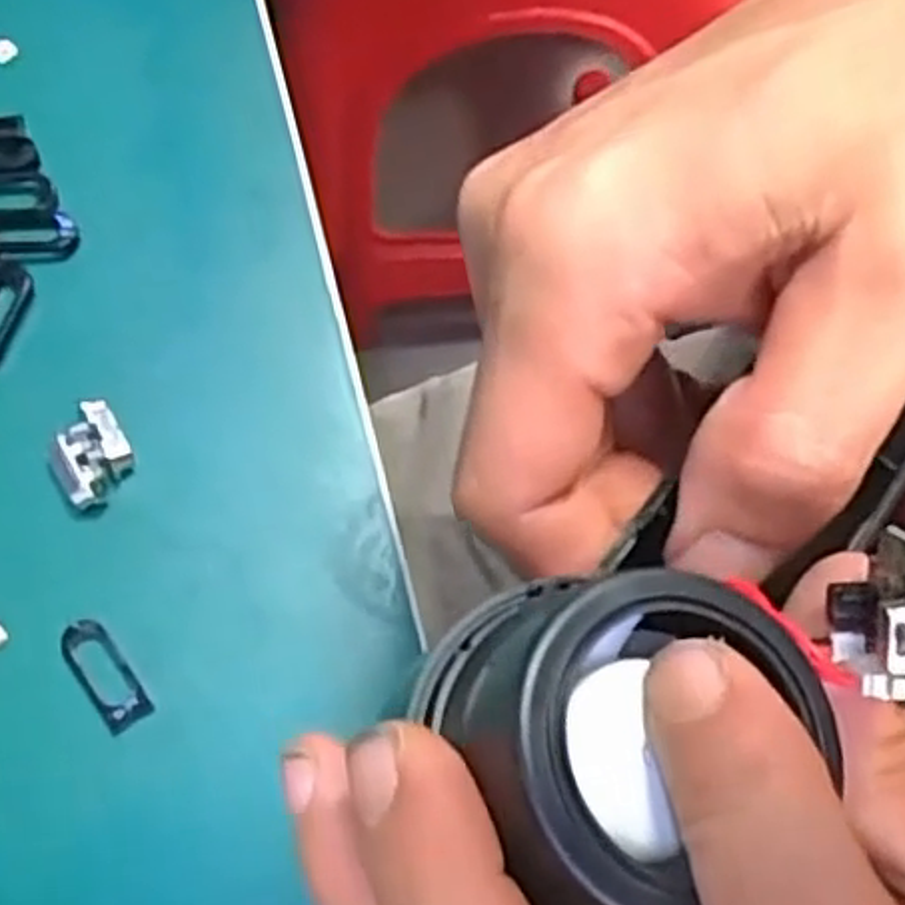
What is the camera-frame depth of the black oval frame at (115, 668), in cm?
27.8
